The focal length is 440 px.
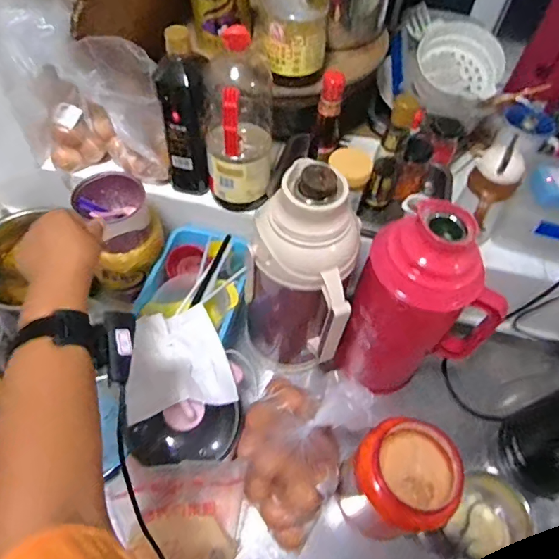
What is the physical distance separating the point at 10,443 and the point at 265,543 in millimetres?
464

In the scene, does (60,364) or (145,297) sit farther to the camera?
(145,297)

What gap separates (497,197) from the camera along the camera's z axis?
667 mm

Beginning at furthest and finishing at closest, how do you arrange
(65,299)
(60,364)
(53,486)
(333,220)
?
(333,220), (65,299), (60,364), (53,486)

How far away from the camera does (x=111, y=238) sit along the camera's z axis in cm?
67.3

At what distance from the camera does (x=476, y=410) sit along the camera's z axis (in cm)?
76.6

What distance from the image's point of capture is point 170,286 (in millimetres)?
760

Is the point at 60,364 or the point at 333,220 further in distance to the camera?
the point at 333,220

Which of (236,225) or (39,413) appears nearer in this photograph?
(39,413)

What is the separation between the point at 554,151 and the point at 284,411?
25.63 inches

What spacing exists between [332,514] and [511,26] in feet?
3.348

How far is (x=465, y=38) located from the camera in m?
0.810

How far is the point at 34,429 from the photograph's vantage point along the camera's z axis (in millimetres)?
310

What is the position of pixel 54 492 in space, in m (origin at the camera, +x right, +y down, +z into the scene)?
(-0.153, 0.145, 0.298)

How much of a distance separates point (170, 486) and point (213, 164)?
0.468 m

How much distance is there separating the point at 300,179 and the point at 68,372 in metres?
0.315

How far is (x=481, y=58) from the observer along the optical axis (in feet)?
2.671

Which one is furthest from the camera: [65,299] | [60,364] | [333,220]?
[333,220]

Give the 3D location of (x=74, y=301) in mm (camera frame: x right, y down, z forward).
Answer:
(-182, 20, 391)

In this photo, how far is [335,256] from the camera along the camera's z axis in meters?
0.557

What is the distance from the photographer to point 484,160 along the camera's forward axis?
2.181 feet

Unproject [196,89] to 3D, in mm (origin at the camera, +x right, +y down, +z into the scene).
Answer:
(-121, -278, 641)

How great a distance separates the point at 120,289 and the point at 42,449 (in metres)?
0.478
